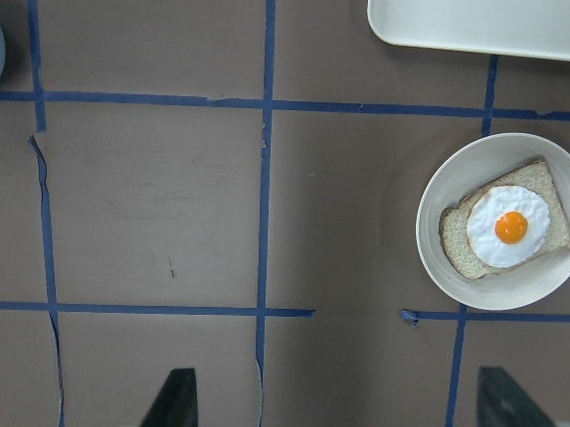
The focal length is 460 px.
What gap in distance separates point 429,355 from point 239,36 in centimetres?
42.6

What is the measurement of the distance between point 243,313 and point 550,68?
0.44m

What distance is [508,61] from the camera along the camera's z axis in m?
0.49

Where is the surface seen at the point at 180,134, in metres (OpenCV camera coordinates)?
(-0.112, -0.085, 0.500)

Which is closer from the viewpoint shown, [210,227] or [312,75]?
[312,75]

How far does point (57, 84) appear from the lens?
488mm

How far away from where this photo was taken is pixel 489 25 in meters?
0.48

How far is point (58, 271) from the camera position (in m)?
0.53

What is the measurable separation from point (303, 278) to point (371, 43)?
26.9cm

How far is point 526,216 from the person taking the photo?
0.49 meters

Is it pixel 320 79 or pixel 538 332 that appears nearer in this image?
pixel 320 79

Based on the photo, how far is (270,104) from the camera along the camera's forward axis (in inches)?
19.46

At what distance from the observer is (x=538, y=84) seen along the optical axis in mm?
493

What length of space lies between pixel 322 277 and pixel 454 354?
18.9 centimetres

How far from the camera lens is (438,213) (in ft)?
1.68

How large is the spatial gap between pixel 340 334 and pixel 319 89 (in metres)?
0.28

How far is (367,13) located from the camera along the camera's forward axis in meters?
0.48

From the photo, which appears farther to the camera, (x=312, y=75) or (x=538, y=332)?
(x=538, y=332)

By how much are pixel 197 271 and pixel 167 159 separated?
0.13 metres

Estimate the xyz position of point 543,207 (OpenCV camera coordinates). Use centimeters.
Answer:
(28.0, -0.7, 49.2)

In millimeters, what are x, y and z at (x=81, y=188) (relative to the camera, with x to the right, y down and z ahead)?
(-223, -28, 510)
